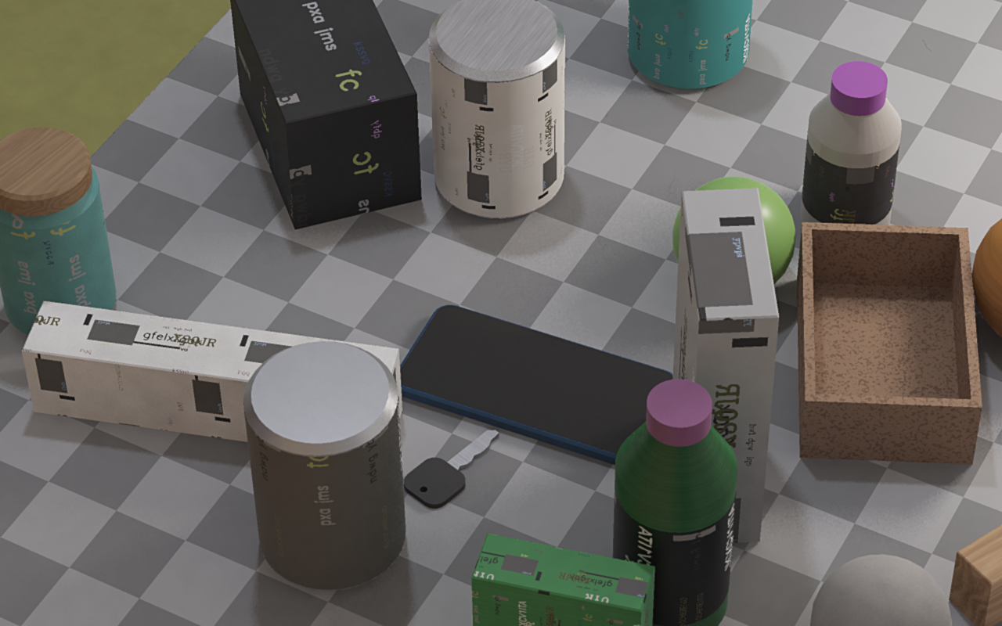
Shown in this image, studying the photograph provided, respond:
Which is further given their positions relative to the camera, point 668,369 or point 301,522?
point 668,369

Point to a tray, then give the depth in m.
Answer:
(887,343), 1.494 m

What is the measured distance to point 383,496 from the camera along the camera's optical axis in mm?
1349

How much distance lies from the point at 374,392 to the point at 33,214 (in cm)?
22.8

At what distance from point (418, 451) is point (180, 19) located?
4.923 ft

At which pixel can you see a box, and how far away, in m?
[729, 331], 1.290 m

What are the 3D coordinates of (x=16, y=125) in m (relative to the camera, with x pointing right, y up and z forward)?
(-0.481, 0.186, 2.763)

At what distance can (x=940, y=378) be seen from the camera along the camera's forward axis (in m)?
1.48

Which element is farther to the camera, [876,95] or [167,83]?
[167,83]

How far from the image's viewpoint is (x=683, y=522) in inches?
50.86

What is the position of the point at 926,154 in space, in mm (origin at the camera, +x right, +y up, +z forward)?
(245, 91, 1602)

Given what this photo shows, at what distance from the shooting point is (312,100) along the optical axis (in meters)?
1.52

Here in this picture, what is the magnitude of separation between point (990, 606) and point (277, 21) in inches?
20.54

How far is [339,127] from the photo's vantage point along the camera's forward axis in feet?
4.99

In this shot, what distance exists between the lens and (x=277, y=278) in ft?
5.04

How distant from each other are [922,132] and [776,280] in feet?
0.57

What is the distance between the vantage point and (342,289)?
5.024ft

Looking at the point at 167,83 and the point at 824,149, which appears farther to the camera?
the point at 167,83

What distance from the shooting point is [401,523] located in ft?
4.55
